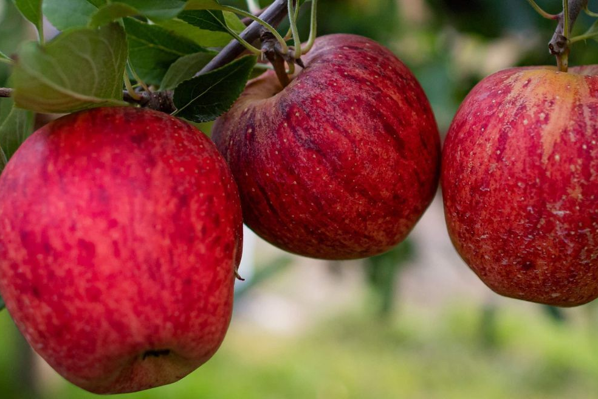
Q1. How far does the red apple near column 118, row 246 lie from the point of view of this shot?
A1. 25.8 centimeters

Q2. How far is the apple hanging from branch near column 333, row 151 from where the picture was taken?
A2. 29.9 centimeters

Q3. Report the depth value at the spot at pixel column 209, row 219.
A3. 27.1 centimeters

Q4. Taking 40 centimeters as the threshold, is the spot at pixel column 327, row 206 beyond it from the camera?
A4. no

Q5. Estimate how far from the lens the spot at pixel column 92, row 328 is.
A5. 26.0 centimeters

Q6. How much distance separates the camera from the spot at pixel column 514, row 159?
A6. 28.7 centimeters

